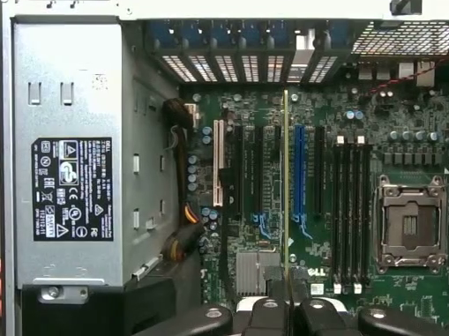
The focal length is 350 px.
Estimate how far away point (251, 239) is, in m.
0.361
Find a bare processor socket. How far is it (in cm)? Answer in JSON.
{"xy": [412, 226], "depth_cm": 35.8}
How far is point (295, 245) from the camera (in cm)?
36.1
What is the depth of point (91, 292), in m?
0.214
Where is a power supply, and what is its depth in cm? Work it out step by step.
Pixel: (68, 190)
Edges: (95, 24), (95, 287)
Size in pixels = 287 − 24 = 263 px
Actual size ≈ 16.3 cm
Distance from the camera = focal length × actual size / size in pixels = 350 × 16.3 / 263 = 21.7 cm
